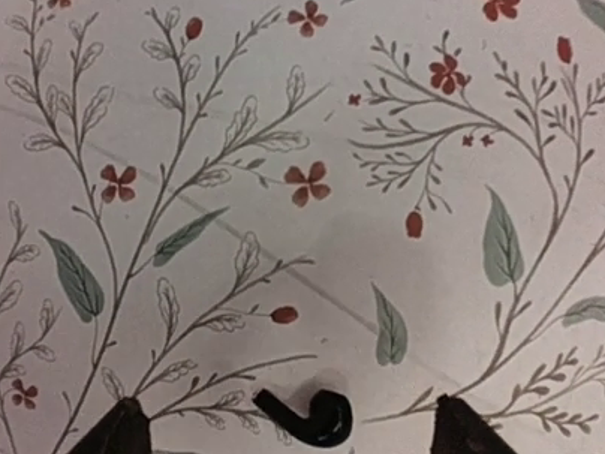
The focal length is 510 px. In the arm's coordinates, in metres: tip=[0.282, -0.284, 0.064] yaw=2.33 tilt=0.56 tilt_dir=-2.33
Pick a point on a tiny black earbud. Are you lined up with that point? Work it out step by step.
Tiny black earbud: at (327, 427)
Where the gripper would land: (299, 352)
Error right in the picture ≈ 0.010 m
Error up in the picture ≈ -0.026 m
Picture right, in the arm's axes = (cos(yaw), sin(yaw)) = (cos(2.33), sin(2.33)) = (-0.688, 0.725)
Picture up, in the arm's axes = (-sin(yaw), cos(yaw)) = (-0.725, -0.688)
Move = error right × picture right + error up × picture up = 0.010 × (-0.688, 0.725) + (-0.026) × (-0.725, -0.688) = (0.012, 0.025) m
Goal = tip + move = (0.282, -0.284) + (0.012, 0.025) = (0.294, -0.259) m
Length of the move = √(0.012² + 0.025²) = 0.028 m
Lined up (within 0.02 m)? 0.028 ≥ 0.02, so no
